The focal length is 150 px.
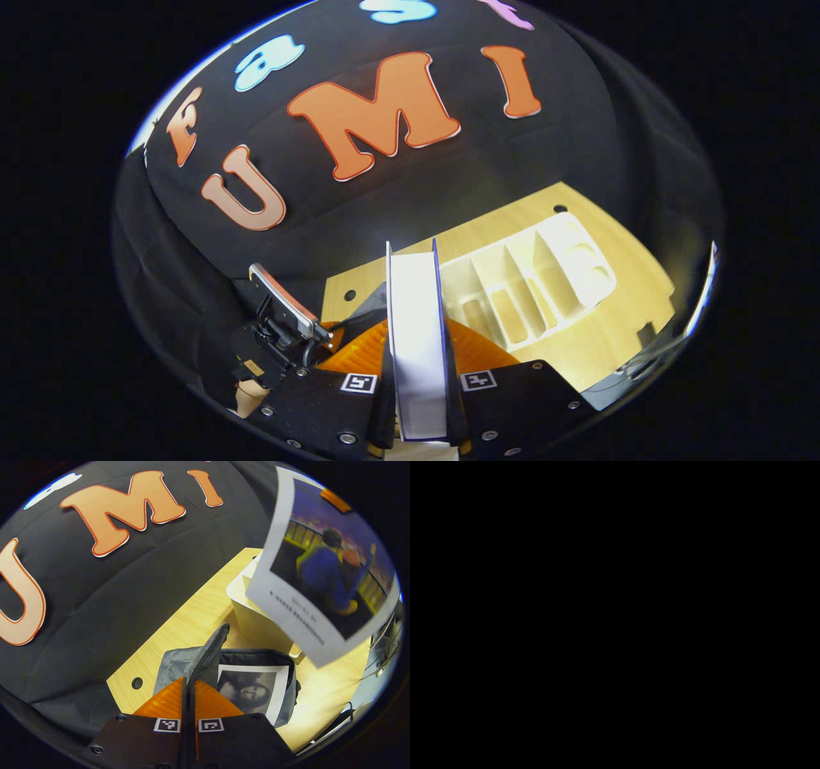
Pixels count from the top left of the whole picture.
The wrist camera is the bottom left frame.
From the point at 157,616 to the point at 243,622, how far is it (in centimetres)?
34.6

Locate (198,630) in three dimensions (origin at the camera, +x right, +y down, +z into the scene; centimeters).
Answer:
(-2.3, 6.4, 53.7)

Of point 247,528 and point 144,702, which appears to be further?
point 247,528

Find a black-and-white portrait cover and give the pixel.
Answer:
[251, 689]

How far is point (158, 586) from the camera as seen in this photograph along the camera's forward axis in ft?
1.65

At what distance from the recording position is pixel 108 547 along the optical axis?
0.29 metres

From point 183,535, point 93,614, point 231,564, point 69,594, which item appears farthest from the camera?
point 231,564

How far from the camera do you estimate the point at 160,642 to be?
0.55 meters

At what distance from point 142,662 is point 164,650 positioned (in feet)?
0.37

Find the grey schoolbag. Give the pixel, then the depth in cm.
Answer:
(173, 666), 41.4 cm

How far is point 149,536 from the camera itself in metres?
0.38

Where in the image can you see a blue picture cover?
[326, 580]

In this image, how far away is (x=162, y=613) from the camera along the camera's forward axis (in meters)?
0.58

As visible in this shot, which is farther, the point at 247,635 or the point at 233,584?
the point at 247,635

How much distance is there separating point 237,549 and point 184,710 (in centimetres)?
96.4

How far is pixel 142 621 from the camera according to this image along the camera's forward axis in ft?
1.68

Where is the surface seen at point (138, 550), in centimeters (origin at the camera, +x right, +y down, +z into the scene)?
(-19.8, -23.3, 37.6)

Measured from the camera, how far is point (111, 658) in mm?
455

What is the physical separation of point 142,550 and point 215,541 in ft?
1.34

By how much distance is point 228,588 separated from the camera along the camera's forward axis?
343 mm

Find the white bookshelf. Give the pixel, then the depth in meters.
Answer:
[254, 623], 0.353 meters
